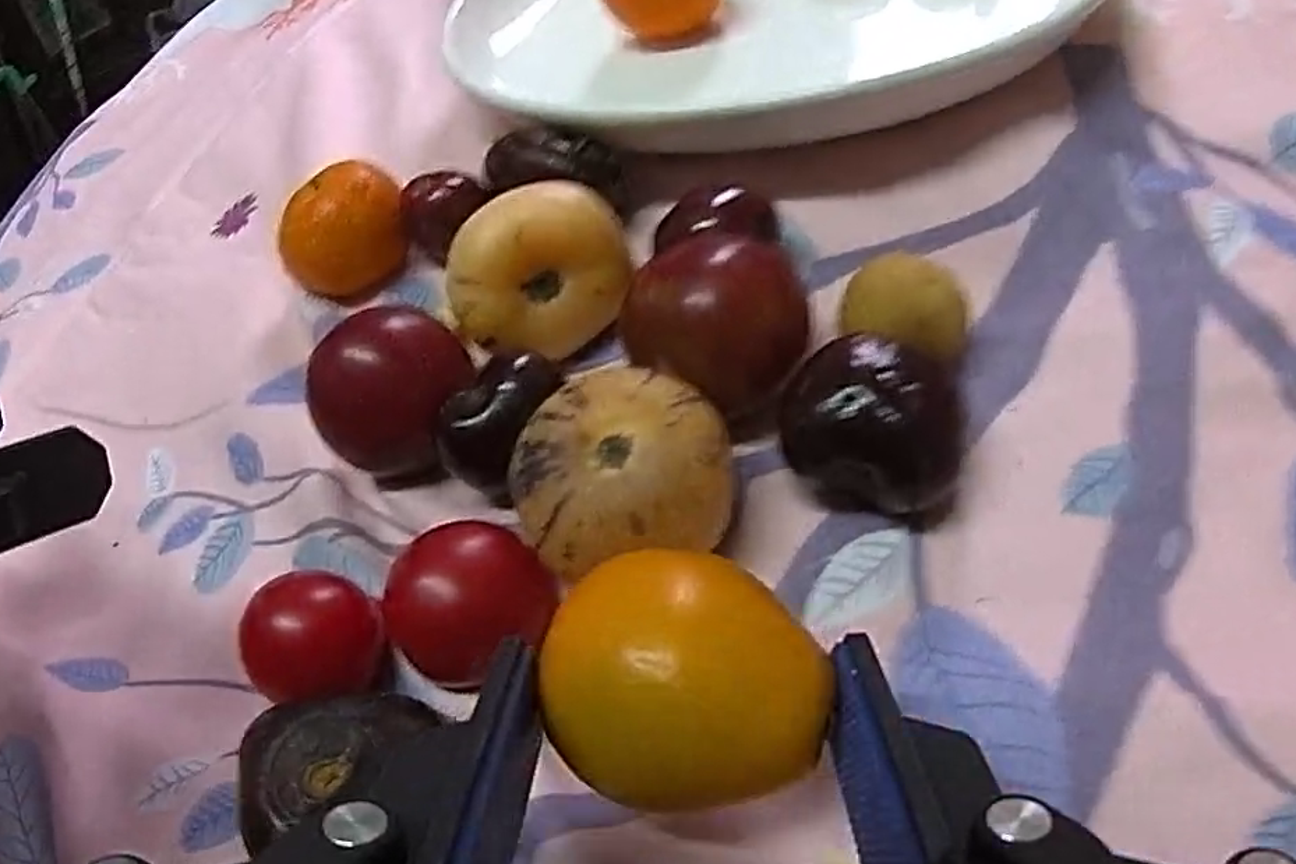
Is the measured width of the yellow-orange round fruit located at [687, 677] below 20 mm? No
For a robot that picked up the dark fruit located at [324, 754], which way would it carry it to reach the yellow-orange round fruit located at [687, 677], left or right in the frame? right
